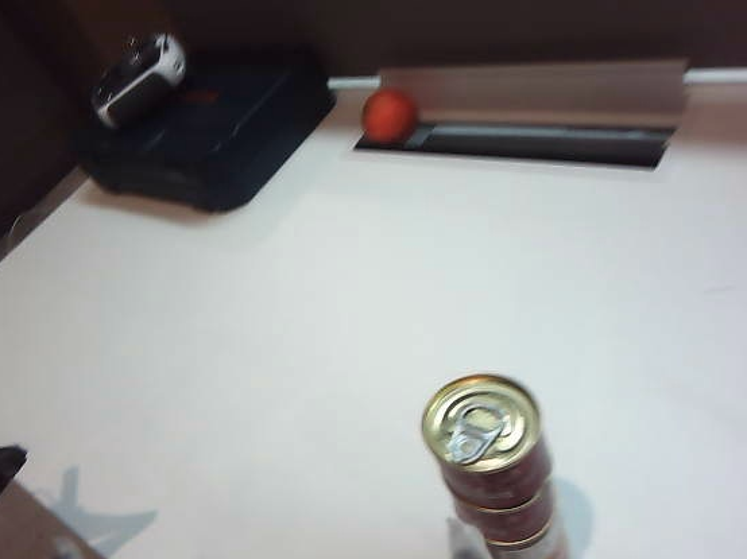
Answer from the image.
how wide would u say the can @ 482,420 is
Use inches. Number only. 2
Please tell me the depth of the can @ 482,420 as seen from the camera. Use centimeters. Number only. 29
